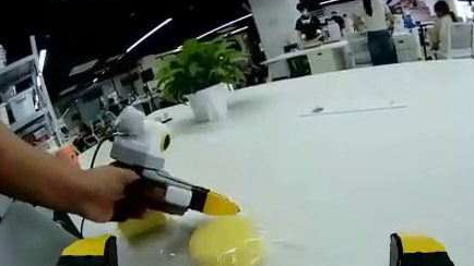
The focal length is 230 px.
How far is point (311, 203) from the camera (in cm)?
29.9
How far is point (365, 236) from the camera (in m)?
0.21
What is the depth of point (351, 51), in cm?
294.6
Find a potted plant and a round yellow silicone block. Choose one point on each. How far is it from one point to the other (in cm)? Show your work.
Potted plant: at (216, 57), depth: about 82.8 cm
Round yellow silicone block: at (224, 244), depth: about 21.9 cm
Gap across the image: about 43.3 cm
Depth gap = 82.8 - 21.9 = 60.9 cm
Distance = sqrt(gap across the image^2 + depth gap^2) = sqrt(43.3^2 + 60.9^2) = 74.7 cm
